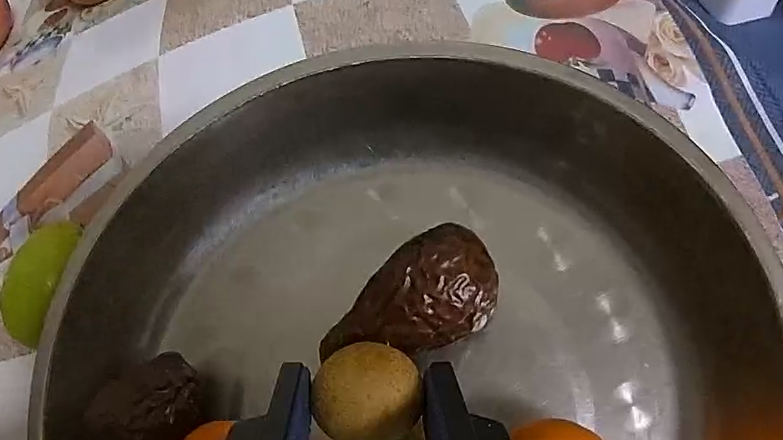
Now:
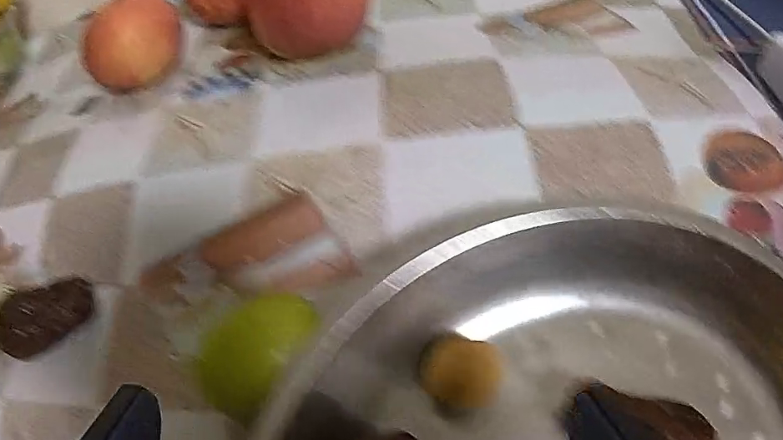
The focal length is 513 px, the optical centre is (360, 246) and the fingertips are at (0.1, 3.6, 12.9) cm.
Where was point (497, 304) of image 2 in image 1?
[260, 191]
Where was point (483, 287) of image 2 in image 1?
[237, 174]
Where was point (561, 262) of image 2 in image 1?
[316, 129]
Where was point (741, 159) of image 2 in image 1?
out of view
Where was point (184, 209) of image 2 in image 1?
[6, 169]
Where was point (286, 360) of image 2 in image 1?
[55, 285]
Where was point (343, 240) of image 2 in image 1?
[124, 159]
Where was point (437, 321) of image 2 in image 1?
[203, 220]
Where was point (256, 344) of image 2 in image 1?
[34, 275]
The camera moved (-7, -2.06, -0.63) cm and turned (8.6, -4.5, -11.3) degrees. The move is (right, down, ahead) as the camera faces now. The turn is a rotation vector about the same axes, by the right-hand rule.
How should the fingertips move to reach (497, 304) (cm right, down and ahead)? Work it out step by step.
Same point in image 1: (260, 191)
Lens distortion: small
Without the rotation = (260, 191) rotated by (-8.6, 4.5, 11.3) degrees = (307, 254)
Disparity in x = 307 − 497 = -190 px
Pixels from centre = 307 − 360 = -53 px
Depth = (focal length × move right − pixels from centre × move ahead) / disparity = (513 × (-7) − (-53) × (-0.63)) / (-190) = (-3591 − 33.39) / (-190) = -3624.39 / (-190) = 19.1 cm
Right of the camera = (x − centre x) × depth / focal length = (497 − 360) × 19.1 / 513 = 5.1 cm
Down from the camera = (y − centre y) × depth / focal length = (304 − 246) × 19.1 / 513 = 2.2 cm
Offset = (right, down, depth) − fingertips = (5.1, 2.2, 19.1) − (0.1, 3.6, 12.9) = (5.0, -1.4, 6.2) cm
If I closed now, would that point be between the fingertips? no
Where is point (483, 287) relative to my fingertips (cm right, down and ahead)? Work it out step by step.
Same point in image 1: (237, 174)
Lens distortion: small
Without the rotation = (237, 174) rotated by (-8.6, 4.5, 11.3) degrees = (288, 233)
Disparity in x = 288 − 483 = -195 px
Pixels from centre = 288 − 360 = -72 px
Depth = (focal length × move right − pixels from centre × move ahead) / disparity = (513 × (-7) − (-72) × (-0.63)) / (-195) = (-3591 − 45.36) / (-195) = -3636.36 / (-195) = 18.6 cm
Right of the camera = (x − centre x) × depth / focal length = (483 − 360) × 18.6 / 513 = 4.5 cm
Down from the camera = (y − centre y) × depth / focal length = (287 − 246) × 18.6 / 513 = 1.5 cm
Offset = (right, down, depth) − fingertips = (4.5, 1.5, 18.6) − (0.1, 3.6, 12.9) = (4.4, -2.1, 5.7) cm
If I closed now, would that point be between the fingertips? no
